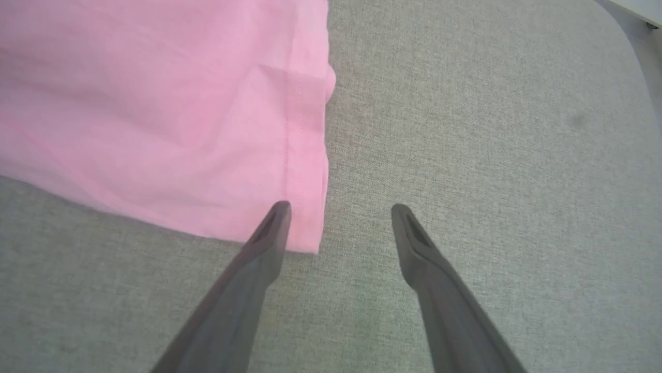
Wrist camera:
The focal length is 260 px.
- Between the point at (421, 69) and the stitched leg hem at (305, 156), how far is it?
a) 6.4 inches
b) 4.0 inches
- b) 4.0 inches
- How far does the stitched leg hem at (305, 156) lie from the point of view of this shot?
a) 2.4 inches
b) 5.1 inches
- b) 5.1 inches
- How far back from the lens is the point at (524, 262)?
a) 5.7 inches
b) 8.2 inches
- a) 5.7 inches
